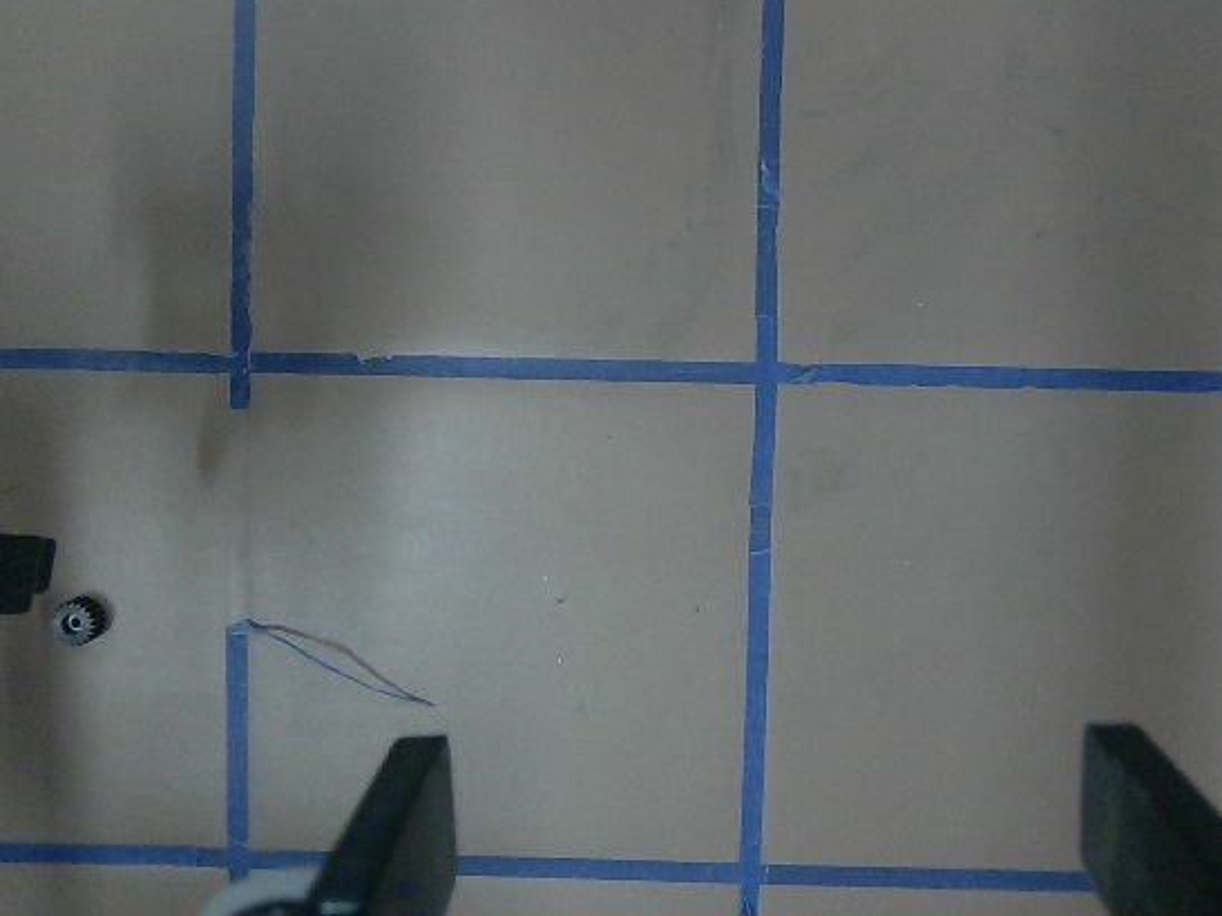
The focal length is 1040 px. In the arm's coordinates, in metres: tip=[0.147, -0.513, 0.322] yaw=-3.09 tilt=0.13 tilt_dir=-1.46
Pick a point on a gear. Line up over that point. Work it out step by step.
Gear: pixel (81, 619)
Where the gripper would land: (718, 514)
Error right in the image ≈ -0.300 m
Error up in the image ≈ -0.042 m
Image right, in the arm's axes = (cos(yaw), sin(yaw)) = (cos(-3.09), sin(-3.09)) = (-0.999, -0.052)
Image up, in the arm's axes = (-sin(yaw), cos(yaw)) = (0.052, -0.999)
Move = error right × image right + error up × image up = -0.300 × (-0.999, -0.052) + (-0.042) × (0.052, -0.999) = (0.298, 0.058) m
Goal = tip + move = (0.147, -0.513) + (0.298, 0.058) = (0.445, -0.455) m
Length of the move = √(0.298² + 0.058²) = 0.304 m
Lined up before moving (within 0.02 m)? 0.304 ≥ 0.02, so no
